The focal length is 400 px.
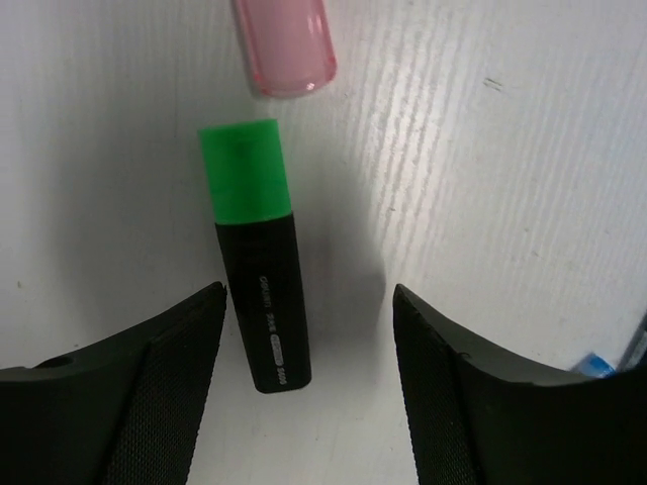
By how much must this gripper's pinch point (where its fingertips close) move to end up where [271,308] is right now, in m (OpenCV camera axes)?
(-0.013, 0.005, -0.006)

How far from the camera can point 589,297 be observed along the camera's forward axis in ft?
0.551

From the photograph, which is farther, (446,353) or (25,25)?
(25,25)

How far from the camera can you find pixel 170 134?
13.7 centimetres

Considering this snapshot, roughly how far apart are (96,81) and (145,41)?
21mm

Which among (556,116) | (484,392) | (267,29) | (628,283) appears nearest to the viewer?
(484,392)

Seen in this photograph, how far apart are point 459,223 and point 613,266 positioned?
0.071 meters

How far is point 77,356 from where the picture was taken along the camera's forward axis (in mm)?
81

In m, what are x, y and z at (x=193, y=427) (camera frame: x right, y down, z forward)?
(-0.038, 0.052, 0.114)

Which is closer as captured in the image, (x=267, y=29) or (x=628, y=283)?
(x=267, y=29)

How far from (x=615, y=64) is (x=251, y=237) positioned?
14.2 centimetres

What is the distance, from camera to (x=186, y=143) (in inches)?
5.44

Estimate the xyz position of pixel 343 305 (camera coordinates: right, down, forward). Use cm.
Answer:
(0.8, 2.3, 16.1)

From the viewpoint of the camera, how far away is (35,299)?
15.2cm

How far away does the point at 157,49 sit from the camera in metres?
0.128

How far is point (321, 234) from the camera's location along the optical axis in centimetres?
15.2

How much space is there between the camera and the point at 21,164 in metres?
0.137

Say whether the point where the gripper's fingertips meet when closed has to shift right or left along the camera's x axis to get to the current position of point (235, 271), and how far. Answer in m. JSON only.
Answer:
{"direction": "left", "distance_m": 0.025}

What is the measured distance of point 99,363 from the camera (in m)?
0.075

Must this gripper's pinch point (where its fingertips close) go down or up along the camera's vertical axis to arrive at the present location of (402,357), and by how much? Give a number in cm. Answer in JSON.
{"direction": "down", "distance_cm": 1.9}

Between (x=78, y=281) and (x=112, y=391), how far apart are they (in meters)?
0.099

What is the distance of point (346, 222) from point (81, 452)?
0.108 meters

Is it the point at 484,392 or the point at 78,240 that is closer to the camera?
the point at 484,392

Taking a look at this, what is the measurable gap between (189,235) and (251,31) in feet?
0.241

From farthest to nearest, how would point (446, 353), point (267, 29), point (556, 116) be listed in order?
point (556, 116) → point (267, 29) → point (446, 353)

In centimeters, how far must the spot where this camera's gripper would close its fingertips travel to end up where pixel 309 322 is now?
2.0

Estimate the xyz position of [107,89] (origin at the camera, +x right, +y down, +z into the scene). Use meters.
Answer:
(-0.072, -0.053, 0.131)
